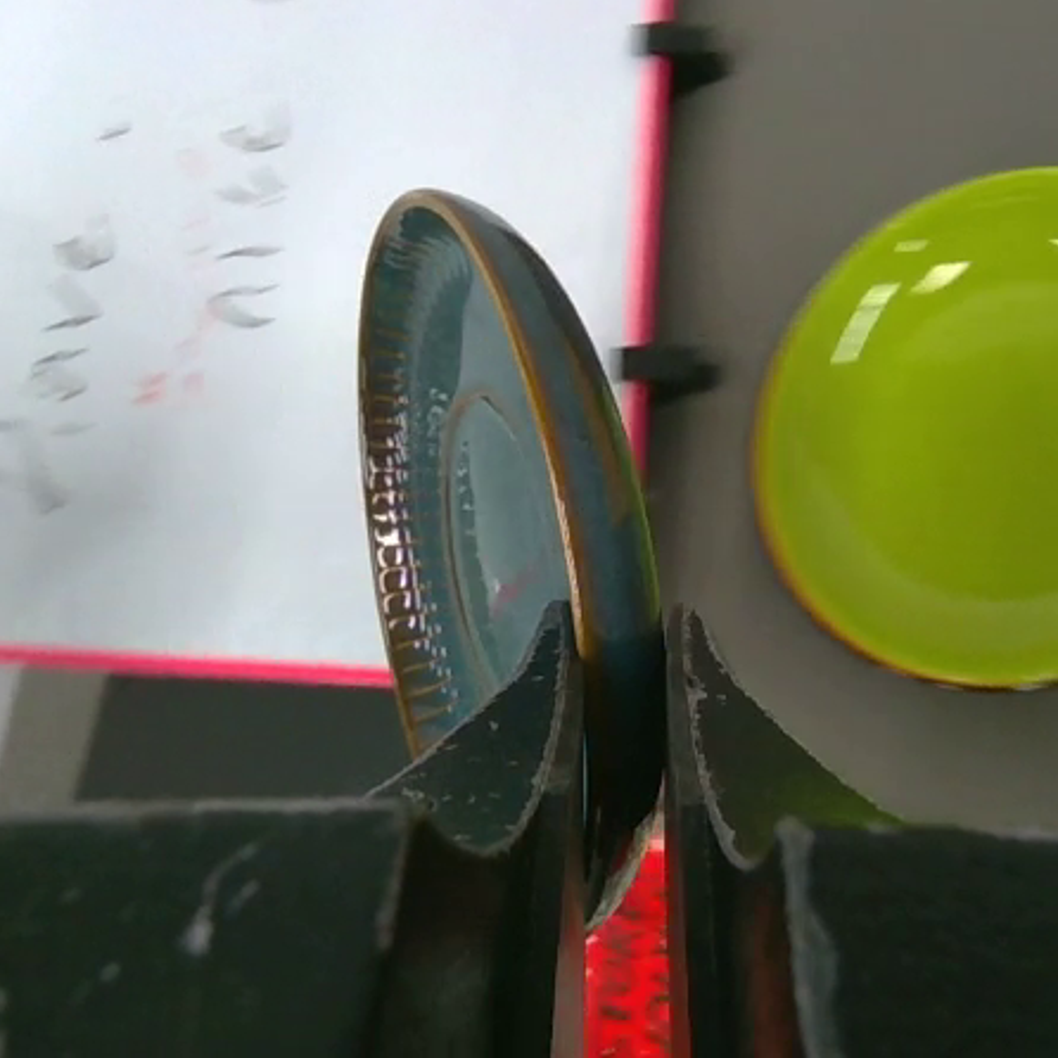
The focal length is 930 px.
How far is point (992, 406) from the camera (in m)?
0.284
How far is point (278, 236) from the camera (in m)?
0.366
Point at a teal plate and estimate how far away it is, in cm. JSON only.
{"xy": [504, 501], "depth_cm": 19.5}
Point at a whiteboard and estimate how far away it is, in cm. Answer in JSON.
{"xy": [193, 107], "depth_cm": 37.9}
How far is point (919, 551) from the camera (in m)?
0.284
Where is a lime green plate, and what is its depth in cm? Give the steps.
Location: (1030, 423)
Edges: (1029, 171), (1029, 686)
Size in the image = 686 - 171 = 515 px
True size ~ 15.1 cm
Distance from the camera = focal length * true size / size in the image = 930 * 15.1 / 515 = 27.3 cm
